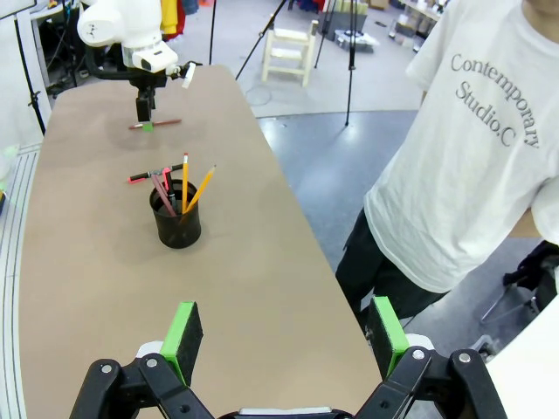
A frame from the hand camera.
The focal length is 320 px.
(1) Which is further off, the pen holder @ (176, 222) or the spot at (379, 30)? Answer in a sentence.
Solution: Between the pen holder @ (176, 222) and the spot at (379, 30), the one lying at greater depth is the spot at (379, 30).
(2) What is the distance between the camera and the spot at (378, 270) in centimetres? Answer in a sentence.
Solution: From the look of it, the spot at (378, 270) is 88.2 cm from the camera.
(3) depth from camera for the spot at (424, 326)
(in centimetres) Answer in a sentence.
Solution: Relative to the camera, the spot at (424, 326) sits at a depth of 151.7 cm.
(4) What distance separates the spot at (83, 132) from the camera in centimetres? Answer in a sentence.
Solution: In this image, the depth of the spot at (83, 132) is roughly 71.4 cm.
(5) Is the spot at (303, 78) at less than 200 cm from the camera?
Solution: no
